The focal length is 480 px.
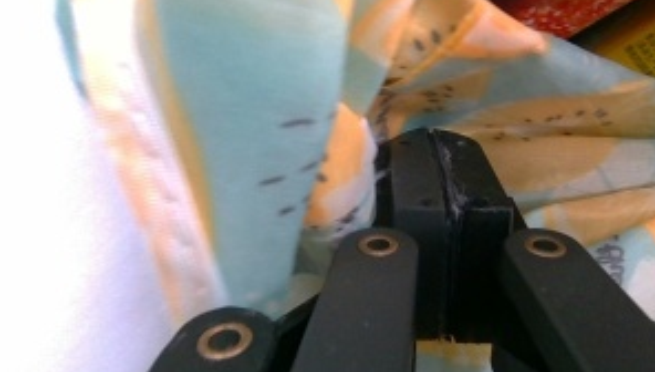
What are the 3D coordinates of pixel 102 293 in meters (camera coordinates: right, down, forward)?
(-0.037, 0.018, 0.085)

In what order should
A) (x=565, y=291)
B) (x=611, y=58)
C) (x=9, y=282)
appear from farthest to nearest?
(x=611, y=58) → (x=9, y=282) → (x=565, y=291)

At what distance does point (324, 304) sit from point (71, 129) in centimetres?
5.8

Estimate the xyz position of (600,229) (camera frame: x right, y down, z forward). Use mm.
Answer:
(62, 10, 103)

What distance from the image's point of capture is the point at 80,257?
8.5 centimetres

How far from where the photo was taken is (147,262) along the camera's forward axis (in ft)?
0.27

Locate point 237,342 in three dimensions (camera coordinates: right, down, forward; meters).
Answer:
(-0.011, 0.020, 0.064)

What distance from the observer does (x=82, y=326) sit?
0.08m

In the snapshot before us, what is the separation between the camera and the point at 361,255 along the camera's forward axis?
71 mm

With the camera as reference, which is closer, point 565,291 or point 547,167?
point 565,291

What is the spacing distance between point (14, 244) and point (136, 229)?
1.8 cm

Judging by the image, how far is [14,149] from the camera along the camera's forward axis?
8.7 centimetres

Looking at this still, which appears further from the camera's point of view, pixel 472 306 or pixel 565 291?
pixel 472 306

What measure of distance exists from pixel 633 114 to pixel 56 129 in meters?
0.12

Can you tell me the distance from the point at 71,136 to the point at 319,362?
64 mm

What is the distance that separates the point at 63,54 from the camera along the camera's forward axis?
0.09 metres

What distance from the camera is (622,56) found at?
102 mm

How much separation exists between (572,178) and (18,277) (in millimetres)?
103

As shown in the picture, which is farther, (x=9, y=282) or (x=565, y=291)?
(x=9, y=282)

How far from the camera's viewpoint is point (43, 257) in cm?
8.3

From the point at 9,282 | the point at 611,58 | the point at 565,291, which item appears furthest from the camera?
the point at 611,58

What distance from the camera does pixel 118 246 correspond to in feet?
0.29

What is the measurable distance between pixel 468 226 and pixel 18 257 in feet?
0.23
